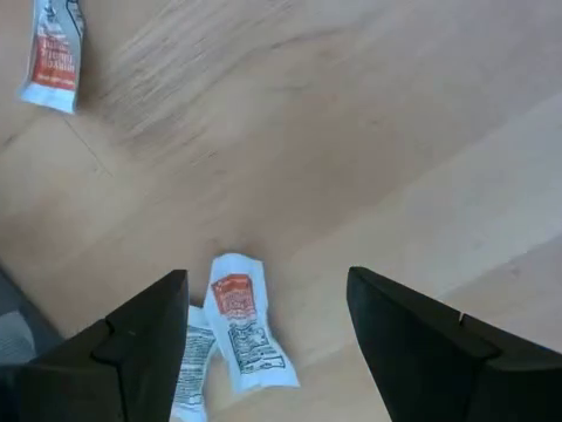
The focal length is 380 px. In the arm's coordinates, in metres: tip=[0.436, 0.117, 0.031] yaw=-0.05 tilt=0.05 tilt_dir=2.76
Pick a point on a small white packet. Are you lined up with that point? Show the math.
Small white packet: at (235, 305)
Where the gripper would land: (262, 238)
Gap right in the image ≈ -0.010 m
Gap up in the image ≈ -0.028 m
Image right, in the arm's axes = (cos(yaw), sin(yaw)) = (cos(-0.05), sin(-0.05)) = (0.999, -0.050)
Image up, in the arm's axes = (-sin(yaw), cos(yaw)) = (0.050, 0.999)
Move = gap right × image right + gap up × image up = -0.010 × (0.999, -0.050) + (-0.028) × (0.050, 0.999) = (-0.011, -0.027) m
Goal = tip + move = (0.436, 0.117) + (-0.011, -0.027) = (0.425, 0.090) m
Distance to move = √((-0.011)² + (-0.027)²) = 0.029 m
Lined up (within 0.02 m)? 0.029 ≥ 0.02, so no
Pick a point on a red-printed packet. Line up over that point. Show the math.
Red-printed packet: at (48, 89)
Where the gripper would land: (262, 238)
Gap right in the image ≈ -0.072 m
Gap up in the image ≈ 0.052 m
Image right, in the arm's axes = (cos(yaw), sin(yaw)) = (cos(-0.05), sin(-0.05)) = (0.999, -0.050)
Image up, in the arm's axes = (-sin(yaw), cos(yaw)) = (0.050, 0.999)
Move = gap right × image right + gap up × image up = -0.072 × (0.999, -0.050) + 0.052 × (0.050, 0.999) = (-0.069, 0.056) m
Goal = tip + move = (0.436, 0.117) + (-0.069, 0.056) = (0.367, 0.173) m
Distance to move = √((-0.069)² + 0.056²) = 0.089 m
Lined up before the move (within 0.02 m)? 0.089 ≥ 0.02, so no
